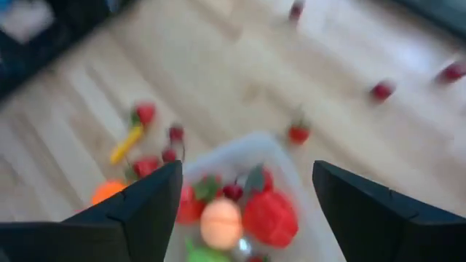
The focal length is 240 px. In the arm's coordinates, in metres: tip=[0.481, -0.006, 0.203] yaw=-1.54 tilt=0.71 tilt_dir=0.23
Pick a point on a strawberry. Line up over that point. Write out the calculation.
Strawberry: pixel (298, 132)
Where the gripper would land: (265, 194)
Offset right in the picture ≈ 0.044 m
Offset up in the picture ≈ 0.080 m
Picture right, in the arm's axes = (cos(yaw), sin(yaw)) = (cos(-1.54), sin(-1.54)) = (0.031, -1.000)
Picture up, in the arm's axes = (-sin(yaw), cos(yaw)) = (1.000, 0.031)
Move = offset right × picture right + offset up × picture up = 0.044 × (0.031, -1.000) + 0.080 × (1.000, 0.031) = (0.081, -0.042) m
New position = tip + move = (0.481, -0.006) + (0.081, -0.042) = (0.562, -0.048) m
Distance to move = √(0.081² + (-0.042)²) = 0.091 m
Already lined up (within 0.02 m)? 0.091 ≥ 0.02, so no
